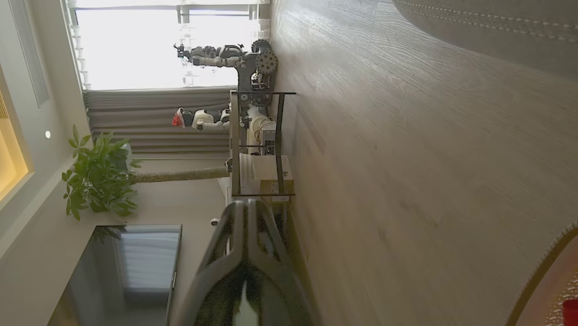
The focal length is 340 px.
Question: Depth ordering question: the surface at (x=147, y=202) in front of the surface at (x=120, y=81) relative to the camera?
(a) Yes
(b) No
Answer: a

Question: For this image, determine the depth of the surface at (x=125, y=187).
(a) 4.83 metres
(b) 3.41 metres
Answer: b

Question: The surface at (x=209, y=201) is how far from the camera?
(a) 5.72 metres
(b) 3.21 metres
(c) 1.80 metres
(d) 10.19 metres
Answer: b

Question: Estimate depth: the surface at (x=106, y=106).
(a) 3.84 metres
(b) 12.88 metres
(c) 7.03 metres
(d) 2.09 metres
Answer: a

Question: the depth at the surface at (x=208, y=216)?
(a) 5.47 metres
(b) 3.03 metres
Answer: b

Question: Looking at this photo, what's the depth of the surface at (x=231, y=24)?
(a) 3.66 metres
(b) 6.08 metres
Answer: a

